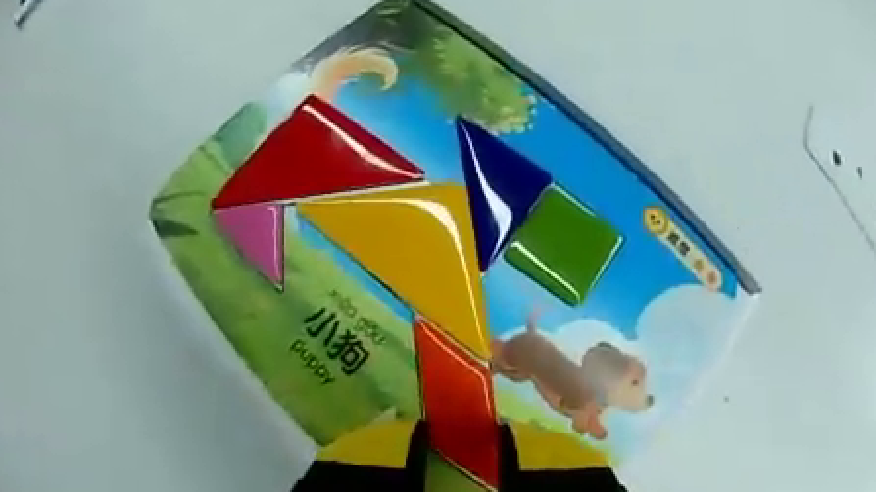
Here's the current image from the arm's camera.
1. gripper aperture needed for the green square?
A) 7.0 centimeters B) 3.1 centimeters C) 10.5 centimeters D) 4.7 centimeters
B
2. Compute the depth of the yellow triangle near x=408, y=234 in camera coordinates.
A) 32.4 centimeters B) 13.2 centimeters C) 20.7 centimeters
B
